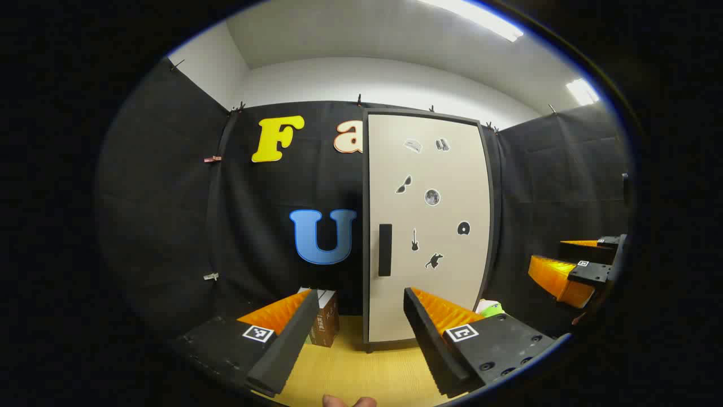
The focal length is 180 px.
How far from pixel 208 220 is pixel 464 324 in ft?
3.42

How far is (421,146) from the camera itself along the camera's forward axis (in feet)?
1.48

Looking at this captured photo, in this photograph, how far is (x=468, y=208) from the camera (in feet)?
1.43

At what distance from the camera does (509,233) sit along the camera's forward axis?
81.0 centimetres

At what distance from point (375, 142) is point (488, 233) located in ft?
1.45

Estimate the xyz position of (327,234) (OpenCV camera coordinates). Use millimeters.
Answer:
(-153, 154, 866)

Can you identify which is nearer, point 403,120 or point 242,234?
point 403,120

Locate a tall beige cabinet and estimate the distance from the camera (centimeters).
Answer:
[428, 226], 43.8 centimeters

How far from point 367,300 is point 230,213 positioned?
809 millimetres

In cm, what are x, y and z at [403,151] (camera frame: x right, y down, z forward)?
(11.9, -16.7, 45.4)

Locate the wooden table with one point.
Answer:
(362, 367)

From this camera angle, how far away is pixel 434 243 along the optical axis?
17.11 inches

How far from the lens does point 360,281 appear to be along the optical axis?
85.6cm

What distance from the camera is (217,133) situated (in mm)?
716

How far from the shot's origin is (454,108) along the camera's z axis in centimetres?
97.3

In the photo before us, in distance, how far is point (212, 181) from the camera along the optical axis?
715 mm

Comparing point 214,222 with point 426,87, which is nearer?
point 214,222

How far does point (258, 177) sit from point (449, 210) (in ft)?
2.87

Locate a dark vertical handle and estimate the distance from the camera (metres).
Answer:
[384, 249], 0.416 metres

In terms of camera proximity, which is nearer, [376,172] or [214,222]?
[376,172]
